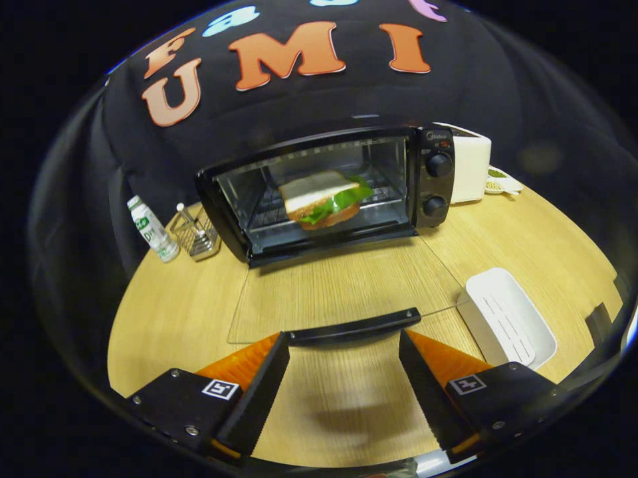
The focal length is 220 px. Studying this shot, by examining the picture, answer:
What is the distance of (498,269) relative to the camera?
7.02 inches

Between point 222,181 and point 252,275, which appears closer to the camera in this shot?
point 222,181

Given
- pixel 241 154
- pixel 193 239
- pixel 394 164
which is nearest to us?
pixel 241 154

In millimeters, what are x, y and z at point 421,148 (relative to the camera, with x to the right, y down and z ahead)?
(117, -125, 215)

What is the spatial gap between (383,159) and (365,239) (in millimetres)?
168

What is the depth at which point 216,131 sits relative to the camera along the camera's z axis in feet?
1.947

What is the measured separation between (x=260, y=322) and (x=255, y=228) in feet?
0.521

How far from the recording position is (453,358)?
8.3cm

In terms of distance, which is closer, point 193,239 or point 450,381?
point 450,381

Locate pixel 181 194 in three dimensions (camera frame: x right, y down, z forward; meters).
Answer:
(-0.586, -0.217, 0.770)

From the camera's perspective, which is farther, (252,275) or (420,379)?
(252,275)

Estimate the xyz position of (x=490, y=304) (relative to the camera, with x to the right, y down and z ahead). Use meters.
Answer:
(0.178, 0.078, 0.165)

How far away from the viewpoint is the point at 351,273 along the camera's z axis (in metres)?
0.293

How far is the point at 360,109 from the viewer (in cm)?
55.7

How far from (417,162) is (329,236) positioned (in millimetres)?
169

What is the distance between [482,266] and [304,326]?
263mm

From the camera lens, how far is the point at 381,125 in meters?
0.217

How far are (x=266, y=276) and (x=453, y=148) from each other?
0.338m

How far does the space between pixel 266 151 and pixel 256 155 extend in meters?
0.012

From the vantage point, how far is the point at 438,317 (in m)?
0.209

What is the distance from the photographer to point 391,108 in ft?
1.794

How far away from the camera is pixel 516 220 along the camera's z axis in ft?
0.944

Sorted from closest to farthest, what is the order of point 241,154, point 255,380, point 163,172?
point 255,380 → point 241,154 → point 163,172
